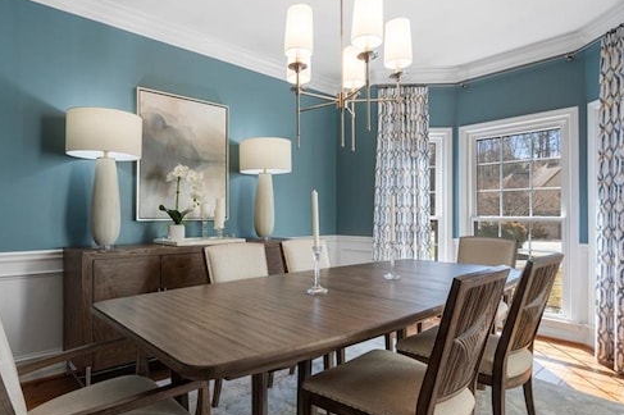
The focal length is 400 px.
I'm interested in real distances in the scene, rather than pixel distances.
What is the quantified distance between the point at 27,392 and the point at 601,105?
4.66 m

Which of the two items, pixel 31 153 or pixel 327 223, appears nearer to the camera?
pixel 31 153

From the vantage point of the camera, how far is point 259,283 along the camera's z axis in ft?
6.77

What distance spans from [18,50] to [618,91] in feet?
14.1

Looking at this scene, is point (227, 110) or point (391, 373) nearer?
point (391, 373)

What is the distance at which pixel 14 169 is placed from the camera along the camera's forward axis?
2.47 m

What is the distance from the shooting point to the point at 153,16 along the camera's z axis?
3133mm

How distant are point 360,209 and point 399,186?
57 centimetres

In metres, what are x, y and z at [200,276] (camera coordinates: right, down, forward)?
(-0.84, 0.51, 2.88)

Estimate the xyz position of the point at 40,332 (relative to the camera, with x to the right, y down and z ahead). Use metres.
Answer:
(-1.88, 0.86, 2.55)

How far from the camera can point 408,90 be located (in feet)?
14.7

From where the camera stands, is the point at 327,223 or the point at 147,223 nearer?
the point at 147,223

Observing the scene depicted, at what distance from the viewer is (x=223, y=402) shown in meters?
2.30

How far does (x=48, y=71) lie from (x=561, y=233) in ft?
14.7

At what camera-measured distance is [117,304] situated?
5.07 feet

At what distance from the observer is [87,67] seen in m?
2.84

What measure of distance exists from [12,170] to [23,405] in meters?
2.02

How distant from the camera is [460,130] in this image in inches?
177

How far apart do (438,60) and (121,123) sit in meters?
3.21

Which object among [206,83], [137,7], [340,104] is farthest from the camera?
[206,83]

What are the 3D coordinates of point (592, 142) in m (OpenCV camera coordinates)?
(2.40, -0.54, 3.69)

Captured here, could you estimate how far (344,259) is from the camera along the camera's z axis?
490 cm

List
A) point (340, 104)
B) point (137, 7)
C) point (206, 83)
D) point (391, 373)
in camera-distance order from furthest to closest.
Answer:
point (206, 83) > point (137, 7) > point (340, 104) > point (391, 373)
